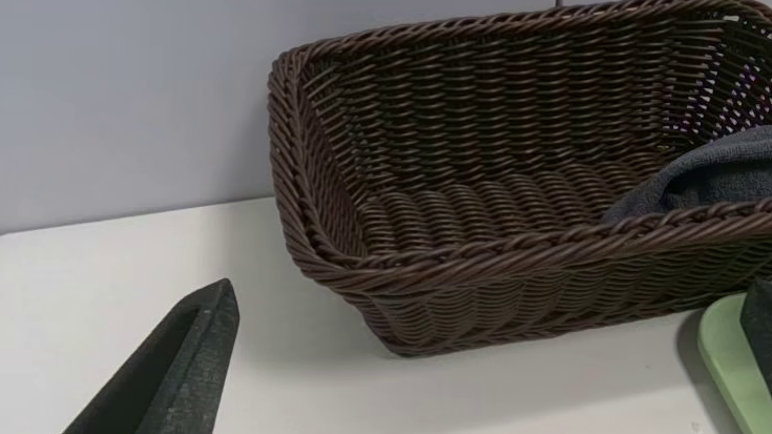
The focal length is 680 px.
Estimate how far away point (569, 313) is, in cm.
35.5
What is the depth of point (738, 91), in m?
0.415
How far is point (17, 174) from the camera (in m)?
0.426
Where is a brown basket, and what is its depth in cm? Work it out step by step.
Position in the image: (470, 130)
Endpoints: (576, 8), (623, 321)
Size in pixels = √((623 - 576)² + (321 - 8)²) = 317 px
True size ≈ 18.8 cm
Distance from the camera = focal length × true size / size in pixels = 680 × 18.8 / 317 = 40.3 cm
